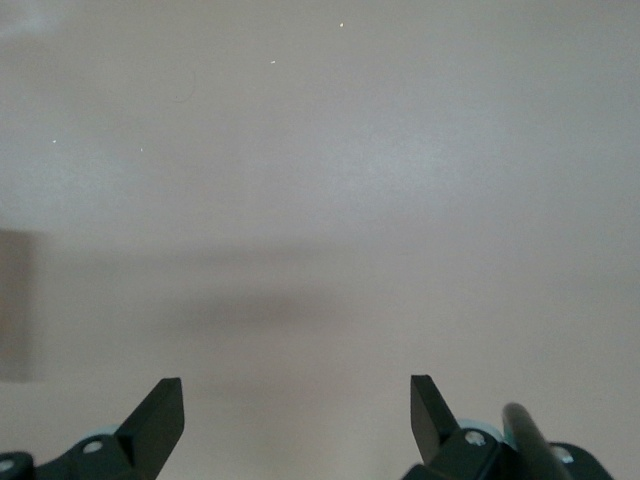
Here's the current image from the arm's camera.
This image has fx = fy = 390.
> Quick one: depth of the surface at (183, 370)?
63.7 cm
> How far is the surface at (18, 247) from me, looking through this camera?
62.5 cm
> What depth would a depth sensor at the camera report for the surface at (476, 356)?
61.4 cm
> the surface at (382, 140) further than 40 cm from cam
yes
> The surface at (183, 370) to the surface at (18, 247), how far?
33.5 cm
